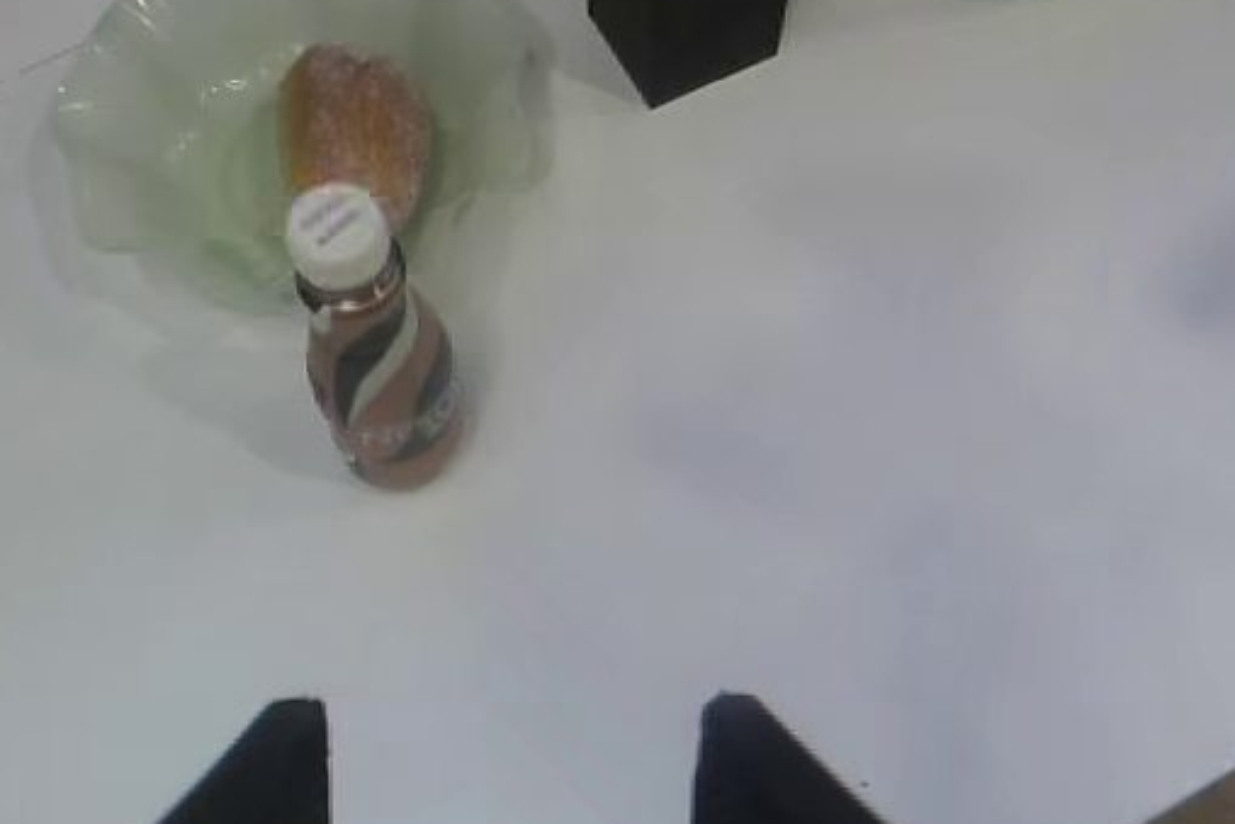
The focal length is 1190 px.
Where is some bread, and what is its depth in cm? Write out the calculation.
Position in the image: (353, 117)
Edge pixels: (279, 104), (425, 158)
Size in pixels = sqrt((425 - 279)^2 + (158 - 104)^2) = 156 px
Actual size ≈ 7.2 cm
Depth = focal length * actual size / size in pixels = 1190 * 7.2 / 156 = 54.9 cm
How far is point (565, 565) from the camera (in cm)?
50.5
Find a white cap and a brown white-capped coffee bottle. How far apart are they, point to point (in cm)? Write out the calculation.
White cap: at (336, 229), depth ≈ 39.5 cm
Brown white-capped coffee bottle: at (380, 351), depth ≈ 42.5 cm
Offset across the image ≈ 3.9 cm
Depth offset = 42.5 - 39.5 = 3.0 cm
Distance = sqrt(offset across the image^2 + depth offset^2) = sqrt(3.9^2 + 3.0^2) = 4.9 cm
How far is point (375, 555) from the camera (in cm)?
51.4
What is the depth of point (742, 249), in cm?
55.8
